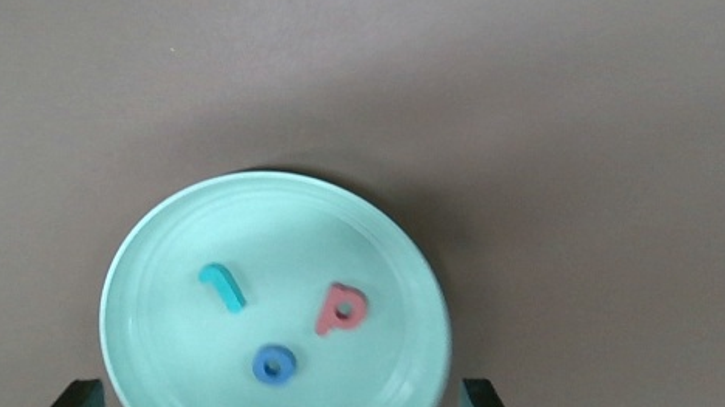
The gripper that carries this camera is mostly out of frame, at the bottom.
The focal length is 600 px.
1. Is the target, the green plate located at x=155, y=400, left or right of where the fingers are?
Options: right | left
left
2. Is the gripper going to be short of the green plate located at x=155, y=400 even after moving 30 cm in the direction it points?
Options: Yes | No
No
